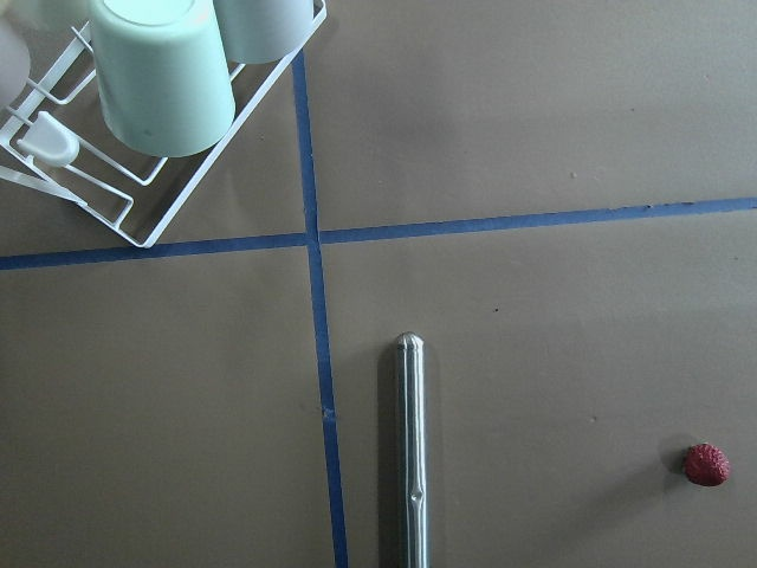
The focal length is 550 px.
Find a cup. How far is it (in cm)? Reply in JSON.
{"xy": [167, 99], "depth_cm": 28.8}
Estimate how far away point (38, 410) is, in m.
0.402
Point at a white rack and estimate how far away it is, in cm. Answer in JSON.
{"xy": [49, 180], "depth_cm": 39.8}
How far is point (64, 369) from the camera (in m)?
0.403
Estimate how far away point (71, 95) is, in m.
0.397
